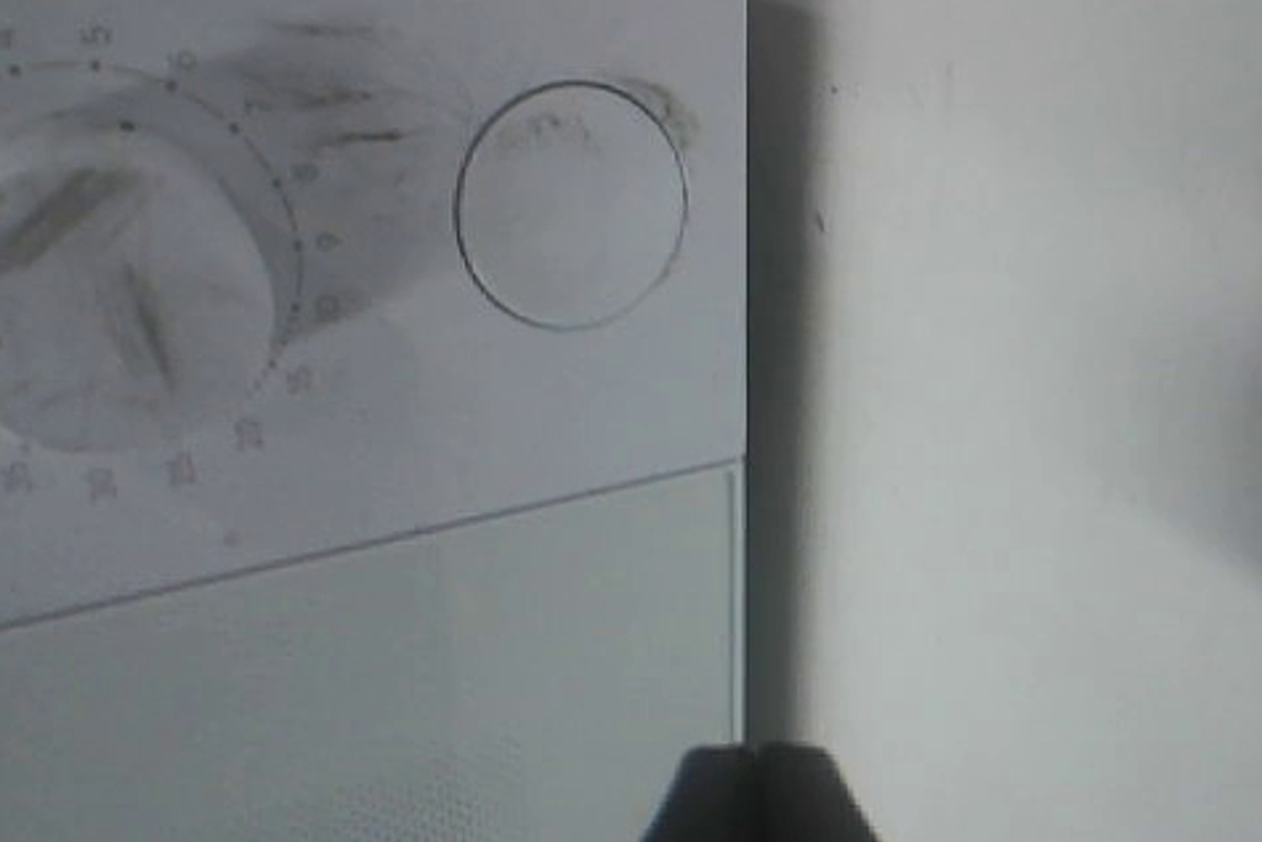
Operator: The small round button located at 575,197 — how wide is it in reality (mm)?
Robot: 35 mm or so.
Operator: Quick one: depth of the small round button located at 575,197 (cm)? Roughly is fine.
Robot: Its depth is about 19 cm.
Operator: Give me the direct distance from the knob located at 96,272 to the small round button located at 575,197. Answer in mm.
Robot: roughly 67 mm
